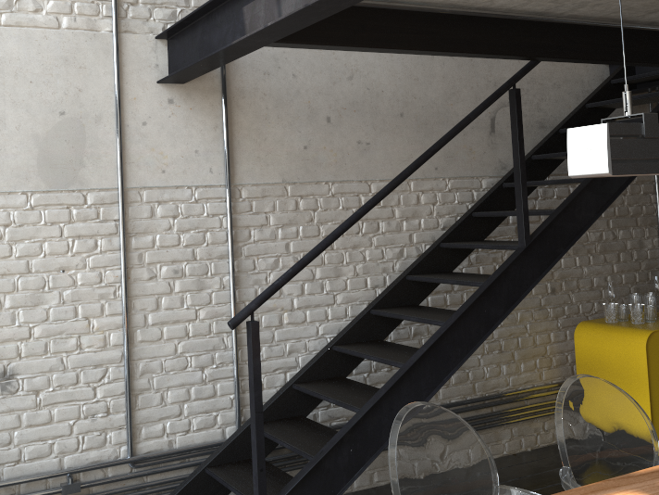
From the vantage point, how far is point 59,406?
12.9 ft

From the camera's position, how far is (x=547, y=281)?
17.8 ft

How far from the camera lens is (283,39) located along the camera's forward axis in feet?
10.8

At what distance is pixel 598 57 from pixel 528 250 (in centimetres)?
107

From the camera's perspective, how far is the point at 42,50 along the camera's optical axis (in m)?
3.81

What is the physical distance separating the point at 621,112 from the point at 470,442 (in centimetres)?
379

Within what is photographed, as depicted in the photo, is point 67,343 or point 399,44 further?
point 67,343

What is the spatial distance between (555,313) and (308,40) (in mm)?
2910

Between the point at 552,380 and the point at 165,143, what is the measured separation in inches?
117

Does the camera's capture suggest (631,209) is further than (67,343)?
Yes

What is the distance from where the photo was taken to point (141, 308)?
4102mm

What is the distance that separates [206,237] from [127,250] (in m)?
0.42

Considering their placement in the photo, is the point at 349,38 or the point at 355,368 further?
the point at 355,368

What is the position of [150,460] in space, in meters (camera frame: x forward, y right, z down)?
(4.13, -0.88, 1.04)

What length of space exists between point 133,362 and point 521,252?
6.50ft

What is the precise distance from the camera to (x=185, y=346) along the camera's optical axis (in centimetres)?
422

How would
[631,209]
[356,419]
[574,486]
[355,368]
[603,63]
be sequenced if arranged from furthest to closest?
[631,209] > [355,368] > [603,63] > [356,419] > [574,486]

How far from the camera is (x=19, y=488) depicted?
12.6 feet

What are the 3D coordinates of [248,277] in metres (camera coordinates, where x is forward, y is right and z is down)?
(4.38, -0.43, 0.16)

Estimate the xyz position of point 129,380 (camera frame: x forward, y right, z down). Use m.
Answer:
(4.05, -0.98, 0.64)

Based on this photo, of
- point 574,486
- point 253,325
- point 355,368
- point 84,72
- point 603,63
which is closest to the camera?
point 574,486

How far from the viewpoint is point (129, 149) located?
404cm

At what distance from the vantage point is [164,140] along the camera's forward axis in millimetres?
4129
